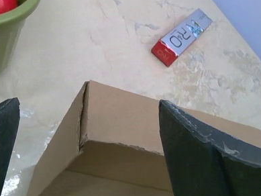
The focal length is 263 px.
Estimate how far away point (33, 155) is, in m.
0.34
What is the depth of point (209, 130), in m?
0.10
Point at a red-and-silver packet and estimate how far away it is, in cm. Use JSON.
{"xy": [183, 37], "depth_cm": 52.8}
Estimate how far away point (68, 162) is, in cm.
18.6
